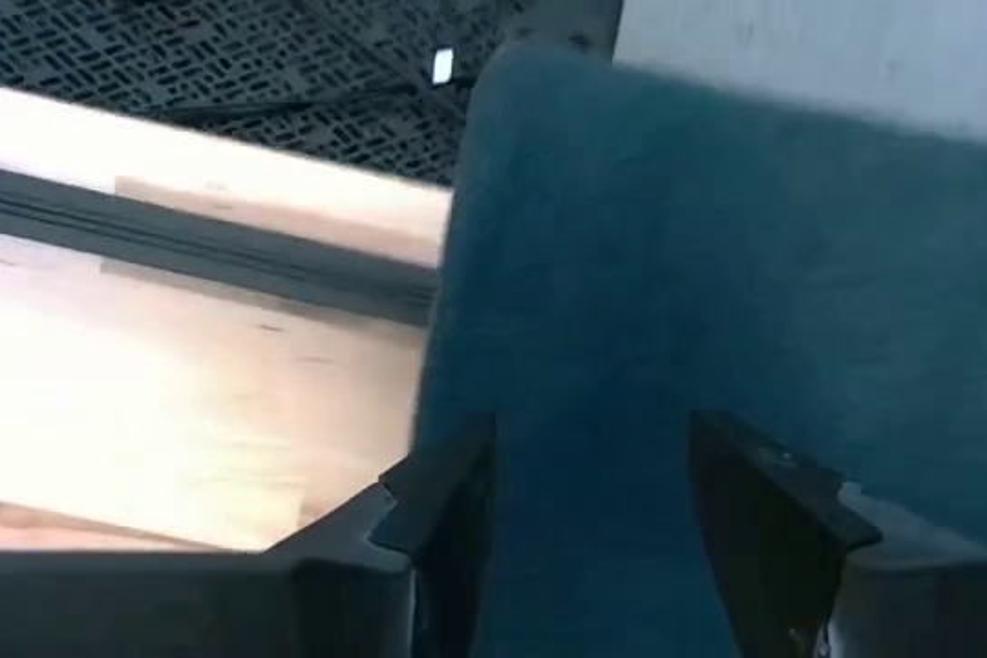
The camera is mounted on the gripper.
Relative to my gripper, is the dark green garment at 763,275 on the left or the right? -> right
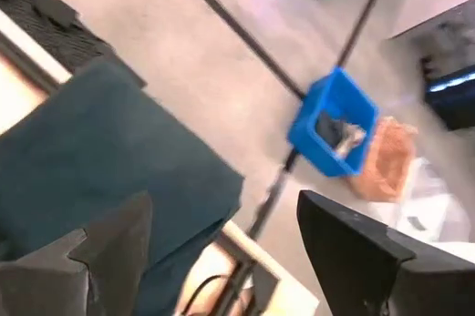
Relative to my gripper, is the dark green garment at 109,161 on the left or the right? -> left
